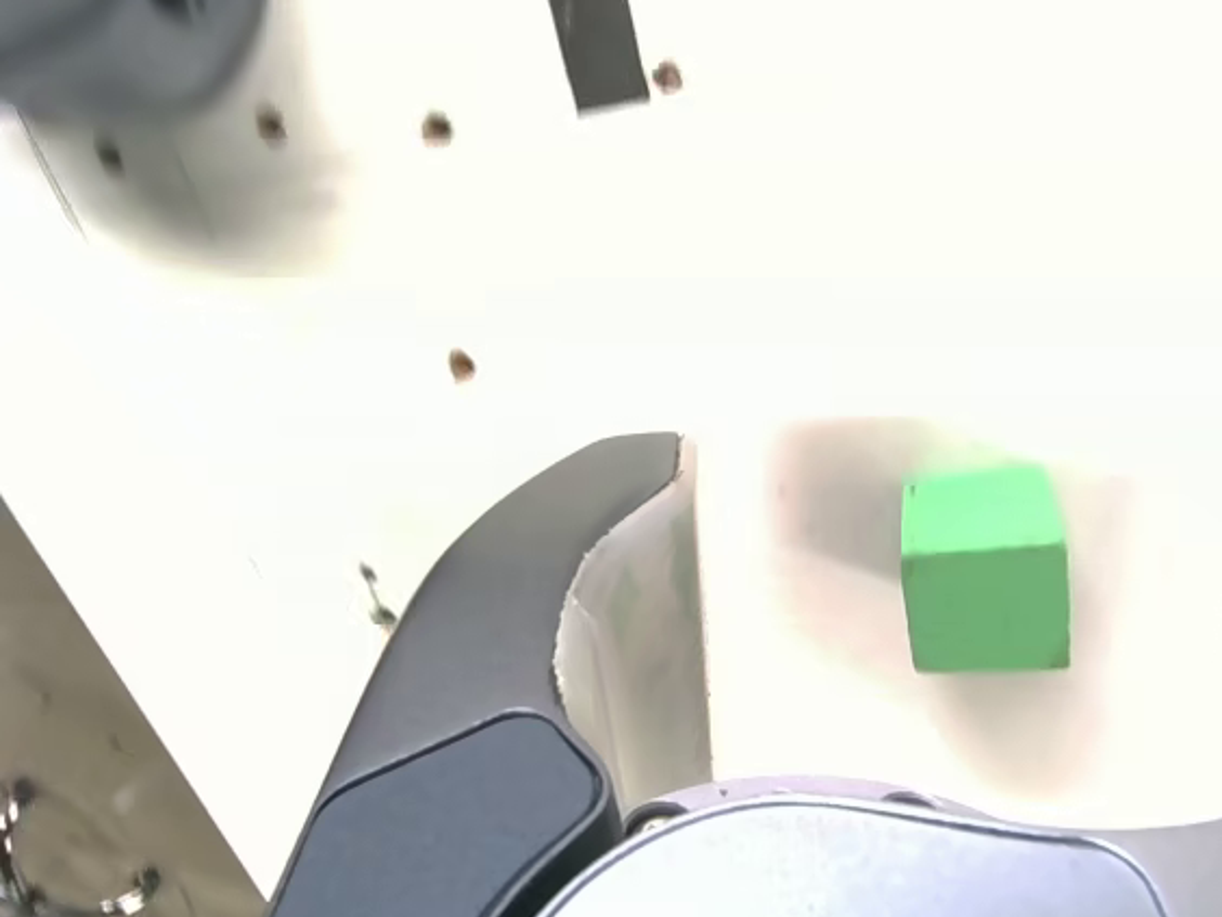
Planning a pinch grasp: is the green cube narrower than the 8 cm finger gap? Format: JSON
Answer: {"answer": true}
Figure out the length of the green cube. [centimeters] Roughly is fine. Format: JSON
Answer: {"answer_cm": 5}
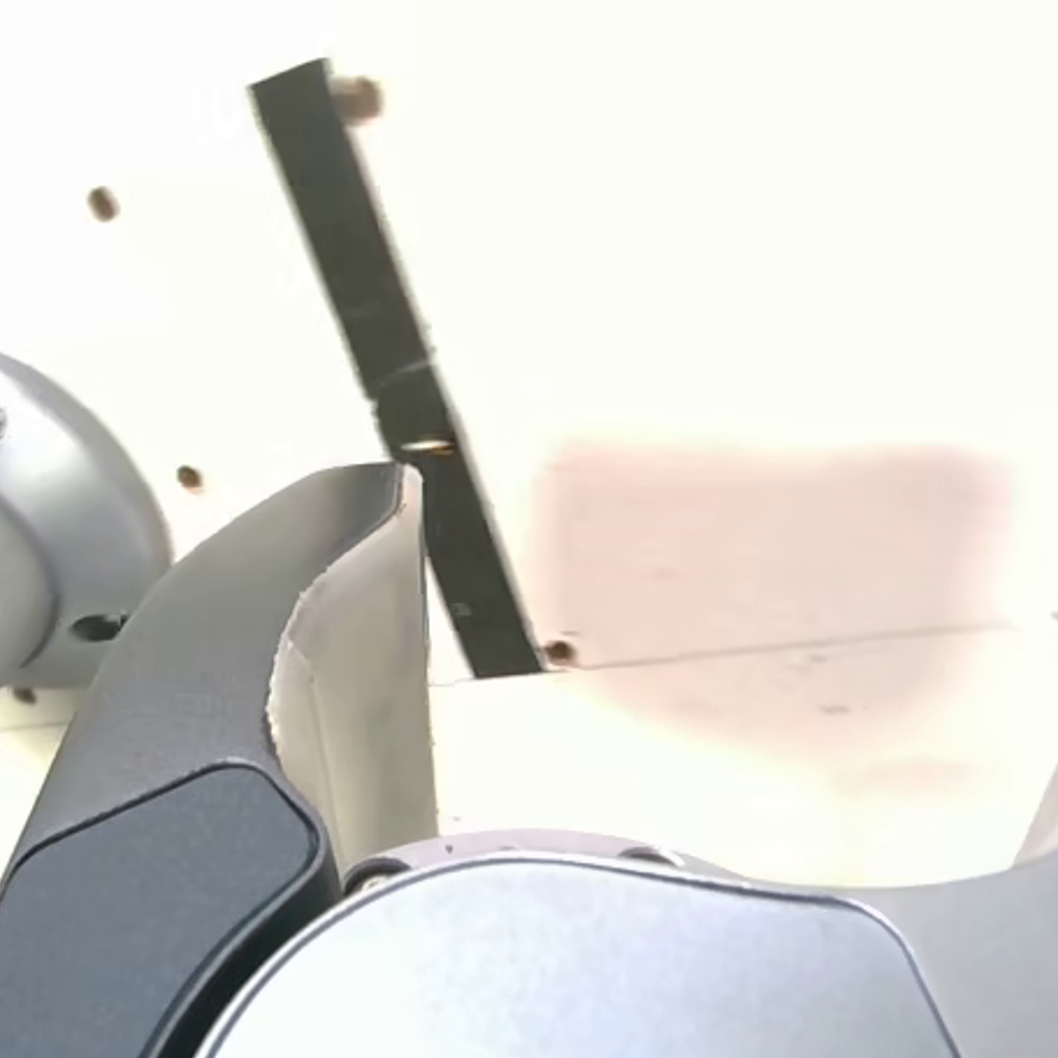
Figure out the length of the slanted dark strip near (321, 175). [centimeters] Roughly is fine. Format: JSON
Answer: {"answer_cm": 15}
